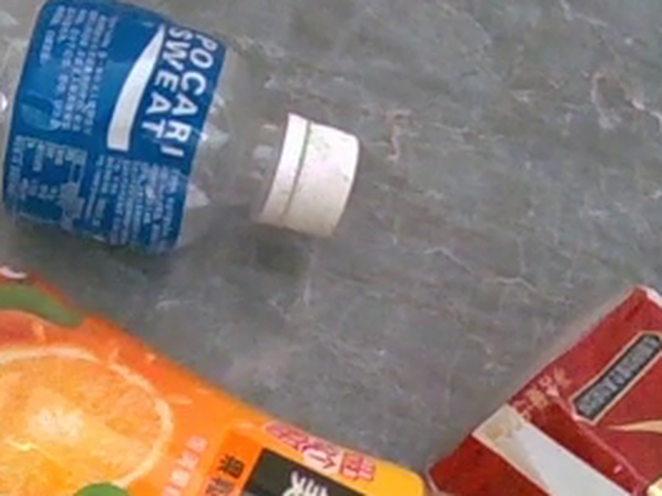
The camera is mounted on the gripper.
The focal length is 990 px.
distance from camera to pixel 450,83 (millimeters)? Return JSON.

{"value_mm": 362}

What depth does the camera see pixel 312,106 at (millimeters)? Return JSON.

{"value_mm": 339}

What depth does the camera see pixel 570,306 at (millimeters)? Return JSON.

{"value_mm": 324}

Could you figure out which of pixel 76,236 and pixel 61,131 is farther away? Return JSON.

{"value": "pixel 76,236"}

